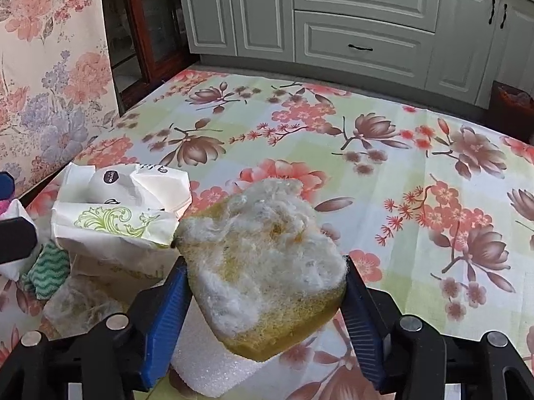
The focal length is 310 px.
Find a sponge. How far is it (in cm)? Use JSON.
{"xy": [265, 278], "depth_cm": 10.2}
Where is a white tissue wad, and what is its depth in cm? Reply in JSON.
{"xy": [130, 233], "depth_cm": 17.0}
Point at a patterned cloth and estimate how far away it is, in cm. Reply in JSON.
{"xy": [481, 231], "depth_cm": 21.3}
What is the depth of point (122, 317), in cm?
7.6
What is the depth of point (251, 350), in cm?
9.1
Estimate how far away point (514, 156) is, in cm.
27.3
